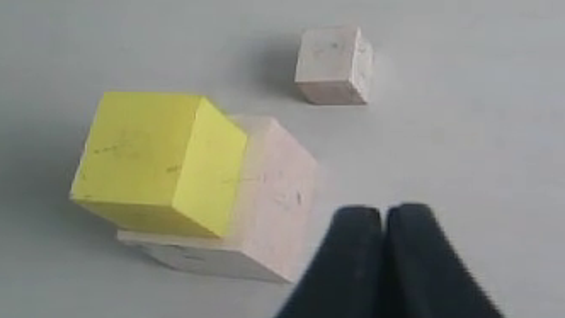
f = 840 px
Between the yellow cube seen at (162, 160) and the small wood cube seen at (336, 55), which one is actually smaller?
Answer:
small wood cube
With respect to the picture, does the small wood cube seen at (336, 55) head down or up to reach the yellow cube seen at (162, 160)?
Answer:
down
Left or right: which way does the small wood cube seen at (336, 55) travel to reach the yellow cube seen at (162, 160) in this shot?
Answer:
left
